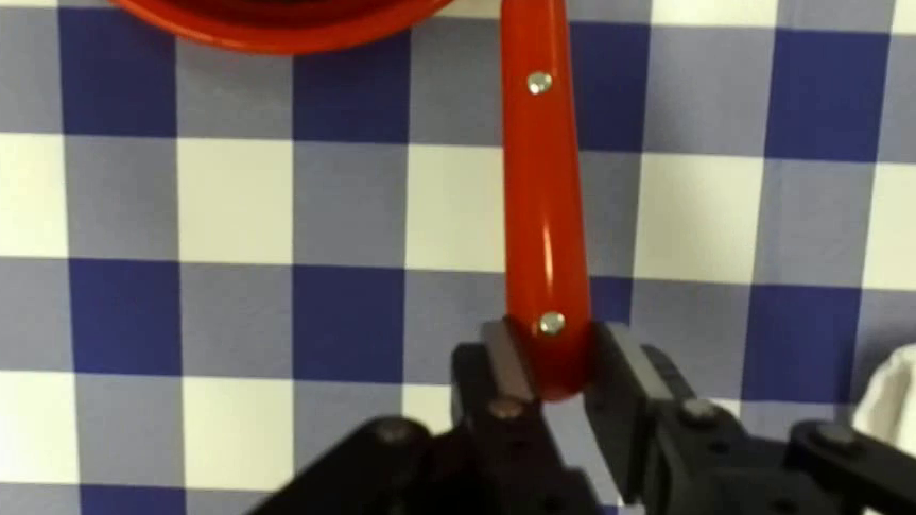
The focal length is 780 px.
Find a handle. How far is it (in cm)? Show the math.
Pixel: (542, 194)
Endpoints: (505, 198), (580, 192)
Size in pixels = √((580 - 505)² + (198 - 192)²) = 75 px
Physical size ≈ 1.6 cm
Depth = focal length × physical size / size in pixels = 780 × 1.6 / 75 = 16.6 cm
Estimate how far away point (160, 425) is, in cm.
28.8
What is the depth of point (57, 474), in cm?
29.3
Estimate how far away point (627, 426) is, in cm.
13.7
